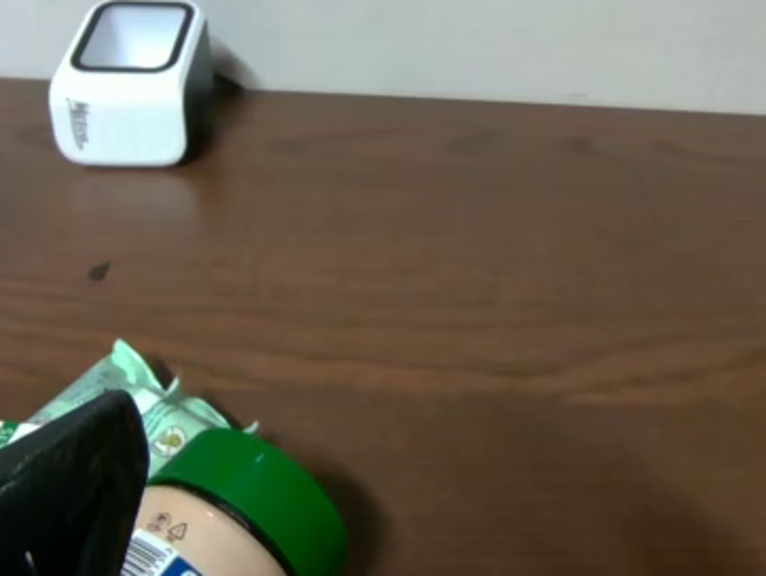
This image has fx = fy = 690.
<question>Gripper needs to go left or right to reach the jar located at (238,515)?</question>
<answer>left</answer>
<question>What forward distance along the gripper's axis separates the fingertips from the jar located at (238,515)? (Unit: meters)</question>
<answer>~0.068m</answer>
